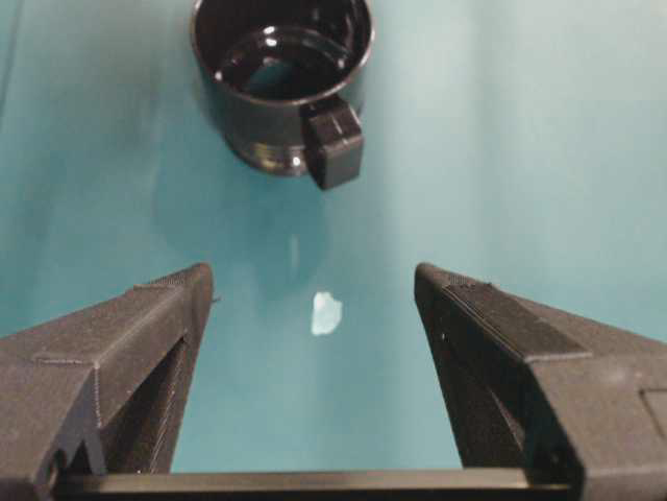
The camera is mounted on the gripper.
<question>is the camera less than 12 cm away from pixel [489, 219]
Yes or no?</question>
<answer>no</answer>
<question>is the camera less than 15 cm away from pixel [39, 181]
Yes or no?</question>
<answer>no</answer>
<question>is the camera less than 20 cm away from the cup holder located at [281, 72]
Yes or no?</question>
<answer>no</answer>
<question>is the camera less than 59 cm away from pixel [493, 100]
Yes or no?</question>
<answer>yes</answer>
